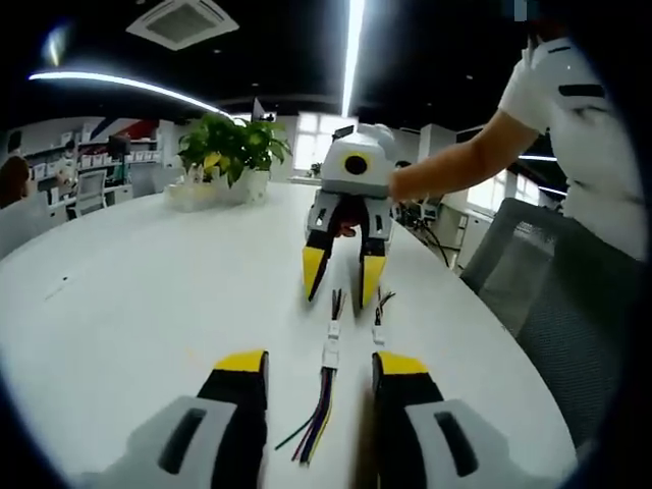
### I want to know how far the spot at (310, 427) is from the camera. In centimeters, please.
9.1 centimeters.

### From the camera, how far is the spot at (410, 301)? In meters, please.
0.232 meters.

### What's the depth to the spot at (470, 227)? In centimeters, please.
235.2 centimeters.

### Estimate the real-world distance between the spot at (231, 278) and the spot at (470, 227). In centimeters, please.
297.9 centimeters.

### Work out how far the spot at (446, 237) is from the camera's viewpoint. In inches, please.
132.7 inches.

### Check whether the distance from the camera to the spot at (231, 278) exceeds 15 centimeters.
Yep.

